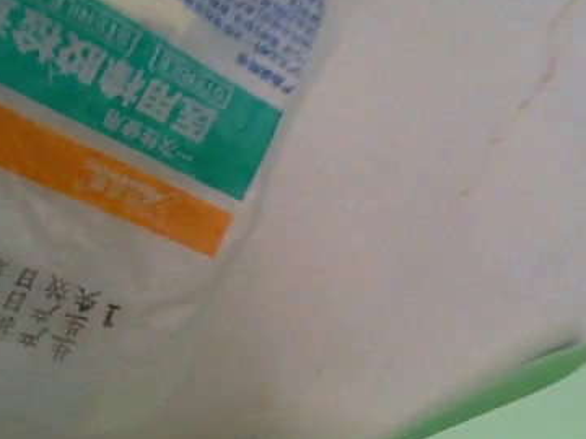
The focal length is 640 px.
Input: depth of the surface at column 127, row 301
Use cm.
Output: 8.6 cm
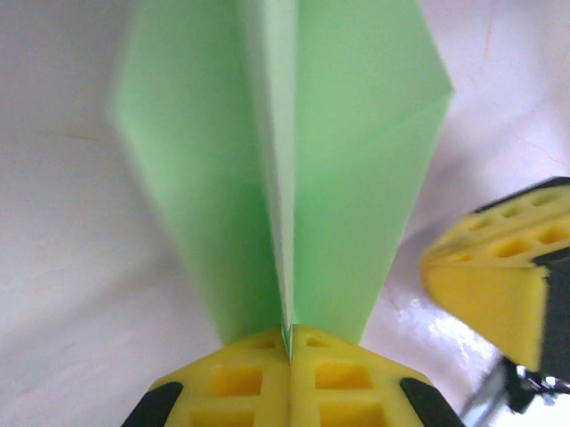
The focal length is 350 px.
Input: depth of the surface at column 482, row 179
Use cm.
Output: 22.3 cm
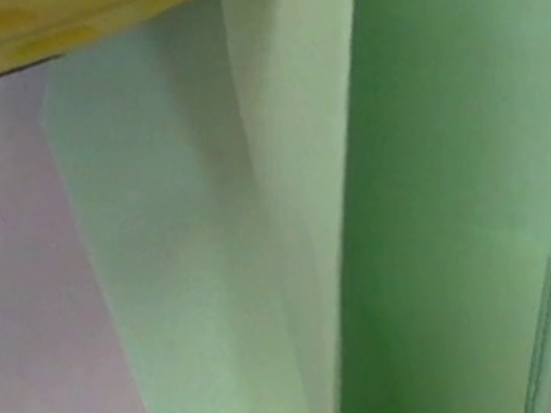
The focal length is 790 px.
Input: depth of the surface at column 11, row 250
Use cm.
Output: 15.7 cm
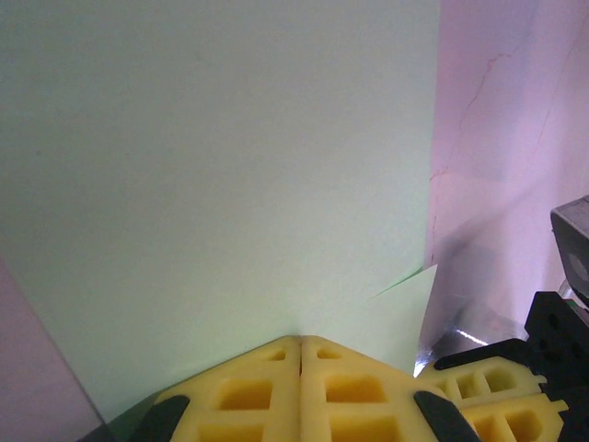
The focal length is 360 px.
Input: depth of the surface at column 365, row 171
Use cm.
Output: 9.7 cm
